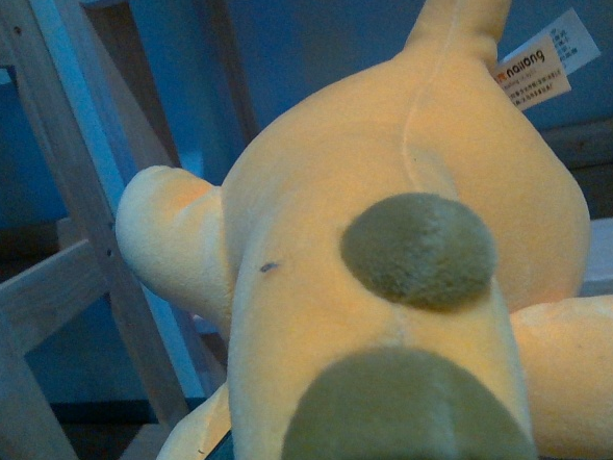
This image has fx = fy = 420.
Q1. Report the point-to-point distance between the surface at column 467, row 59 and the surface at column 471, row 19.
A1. ~16 mm

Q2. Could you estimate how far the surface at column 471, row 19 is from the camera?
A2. ~139 mm

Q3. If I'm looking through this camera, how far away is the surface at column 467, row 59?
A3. ~136 mm

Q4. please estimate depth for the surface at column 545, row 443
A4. ~93 mm

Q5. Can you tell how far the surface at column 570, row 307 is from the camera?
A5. ~102 mm

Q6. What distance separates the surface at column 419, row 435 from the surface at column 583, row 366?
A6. ~64 mm

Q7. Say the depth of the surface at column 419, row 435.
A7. ~49 mm

